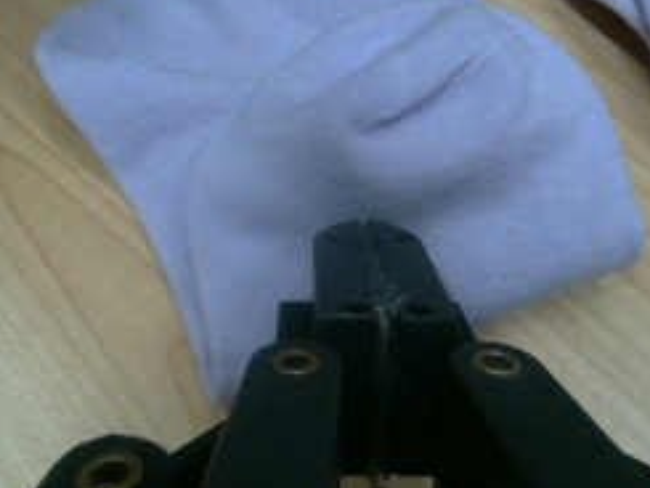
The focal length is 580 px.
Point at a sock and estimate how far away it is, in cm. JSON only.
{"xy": [428, 125], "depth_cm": 9.0}
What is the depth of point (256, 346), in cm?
9.1
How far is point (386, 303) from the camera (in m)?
0.078
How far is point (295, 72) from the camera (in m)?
0.097
